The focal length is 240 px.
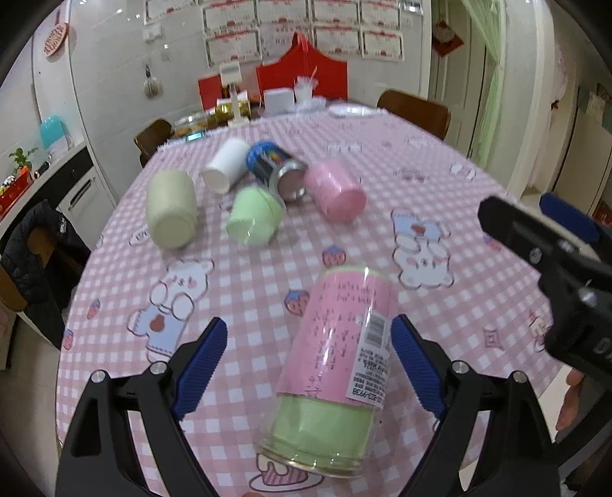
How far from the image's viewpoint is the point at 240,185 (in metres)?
0.38

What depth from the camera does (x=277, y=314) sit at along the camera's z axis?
21.2 centimetres

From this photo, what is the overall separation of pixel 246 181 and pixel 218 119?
55.9 cm

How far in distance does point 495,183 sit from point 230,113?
33.67 inches

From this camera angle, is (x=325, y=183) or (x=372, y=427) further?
(x=325, y=183)

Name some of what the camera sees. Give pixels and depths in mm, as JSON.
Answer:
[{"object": "cup", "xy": [337, 367], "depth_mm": 113}]

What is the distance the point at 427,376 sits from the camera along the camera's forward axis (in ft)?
0.24

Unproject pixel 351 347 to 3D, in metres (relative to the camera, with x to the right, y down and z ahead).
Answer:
(0.024, 0.051, 0.121)

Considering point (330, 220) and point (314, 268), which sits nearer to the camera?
point (314, 268)

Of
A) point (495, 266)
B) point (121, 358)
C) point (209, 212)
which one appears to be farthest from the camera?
point (209, 212)

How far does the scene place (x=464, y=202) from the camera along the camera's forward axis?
1.068ft

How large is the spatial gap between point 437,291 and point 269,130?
59.0cm

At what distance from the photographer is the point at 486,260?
239mm

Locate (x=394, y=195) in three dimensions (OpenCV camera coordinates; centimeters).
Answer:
(13.3, -9.1, 33.7)

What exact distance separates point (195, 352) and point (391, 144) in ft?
1.85

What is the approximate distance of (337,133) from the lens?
547mm

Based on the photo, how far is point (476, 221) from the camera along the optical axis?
0.954ft

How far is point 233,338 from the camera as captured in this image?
0.20m
